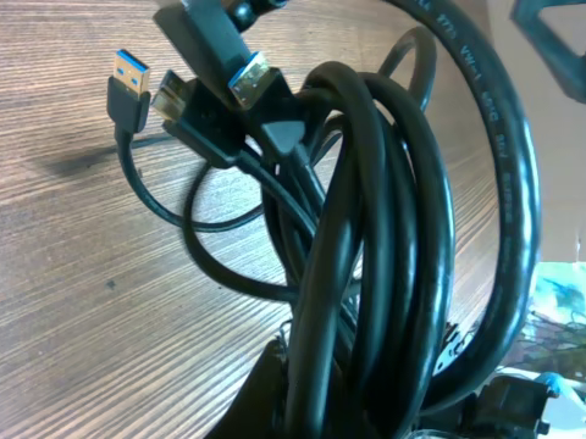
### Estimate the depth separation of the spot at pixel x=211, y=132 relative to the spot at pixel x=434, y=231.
5.1cm more distance.

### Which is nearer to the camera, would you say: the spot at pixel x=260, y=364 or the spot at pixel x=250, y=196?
The closer one is the spot at pixel x=260, y=364.

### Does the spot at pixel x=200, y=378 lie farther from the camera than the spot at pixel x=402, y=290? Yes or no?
Yes.

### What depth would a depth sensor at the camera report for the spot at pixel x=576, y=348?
Maybe 209.8cm.

